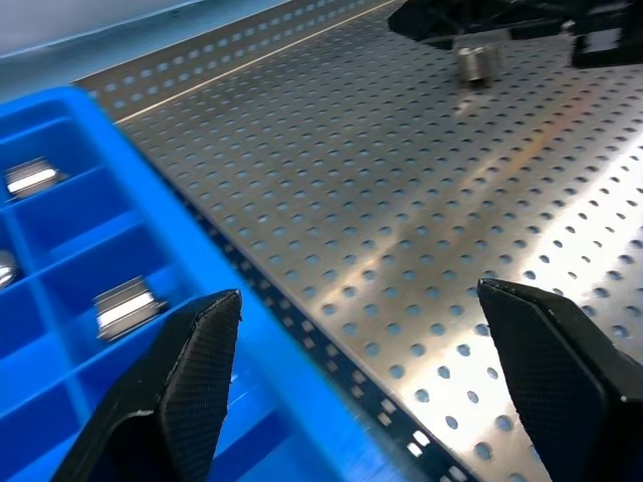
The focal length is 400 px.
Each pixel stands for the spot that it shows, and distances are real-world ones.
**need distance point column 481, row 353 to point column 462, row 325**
About 1.9cm.

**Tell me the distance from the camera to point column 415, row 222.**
About 28.8cm.

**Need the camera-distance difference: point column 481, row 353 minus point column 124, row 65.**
About -20.1cm.

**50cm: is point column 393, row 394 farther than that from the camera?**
No.

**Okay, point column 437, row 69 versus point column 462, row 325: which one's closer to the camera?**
Point column 462, row 325.

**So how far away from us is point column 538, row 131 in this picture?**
About 34.6cm.

